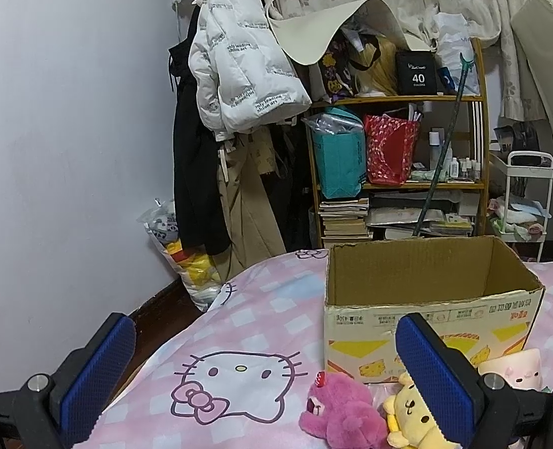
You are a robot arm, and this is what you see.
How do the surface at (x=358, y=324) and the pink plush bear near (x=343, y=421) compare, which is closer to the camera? The pink plush bear near (x=343, y=421)
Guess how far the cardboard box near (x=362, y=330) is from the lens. Approximately 10.7 inches
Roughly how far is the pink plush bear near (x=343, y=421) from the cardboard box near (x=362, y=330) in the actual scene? Approximately 3.5 inches
